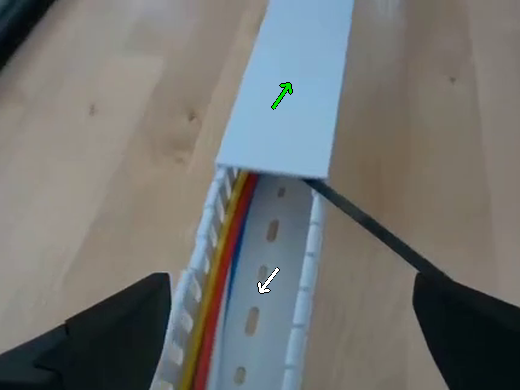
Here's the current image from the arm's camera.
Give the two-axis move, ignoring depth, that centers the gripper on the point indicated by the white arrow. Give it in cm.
left 1.1; down 4.1
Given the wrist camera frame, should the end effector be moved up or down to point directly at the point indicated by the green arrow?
up
